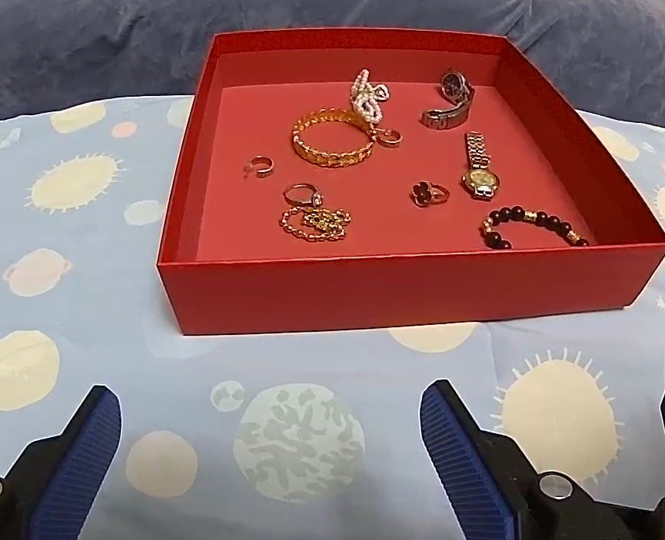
The range from the camera to the spot at pixel (44, 389) is 7.2 inches.
The depth at the spot at pixel (36, 505) is 2.4 inches.
The 3D distance between the spot at pixel (36, 505) and the spot at pixel (44, 389) comes to 5.9 inches.
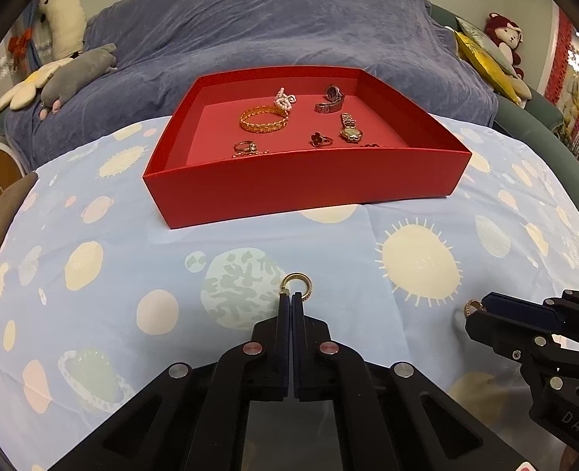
The range from the camera to the spot at pixel (102, 263) is 5.4 inches.
The depth at the spot at pixel (99, 273) is 5.2 inches.
The 3D distance between the spot at pixel (270, 396) and the spot at pixel (344, 310) comes to 2.9 inches.
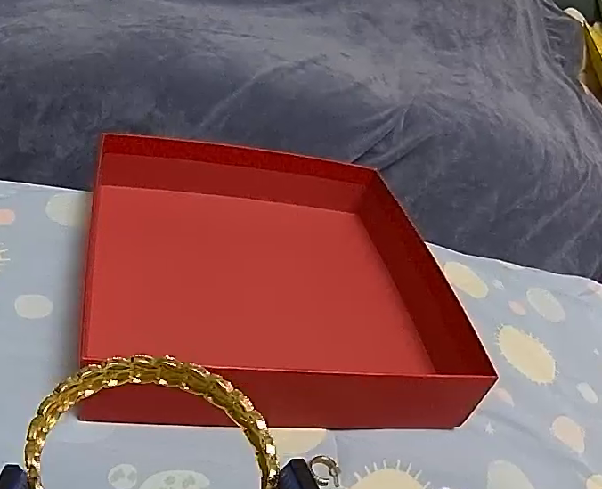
The range from the camera to the spot at pixel (204, 226) is 16.9 inches.
The depth at the spot at pixel (573, 22) is 56.3 inches.
The 3D distance between the spot at pixel (425, 406) and the spot at pixel (139, 434) comes to 6.5 inches.
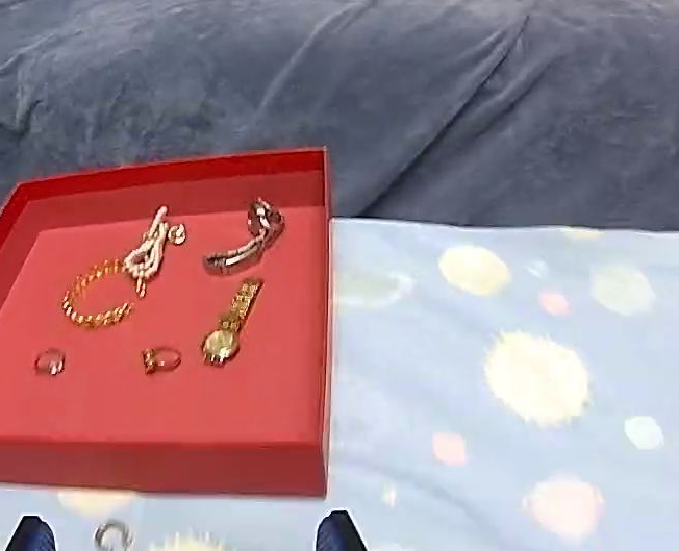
The range from the camera to the spot at pixel (561, 96) is 31.7 inches.
The depth at the spot at pixel (74, 250) is 18.0 inches.
The 3D distance between the spot at pixel (384, 491) and the spot at pixel (204, 426) comes to 4.1 inches.
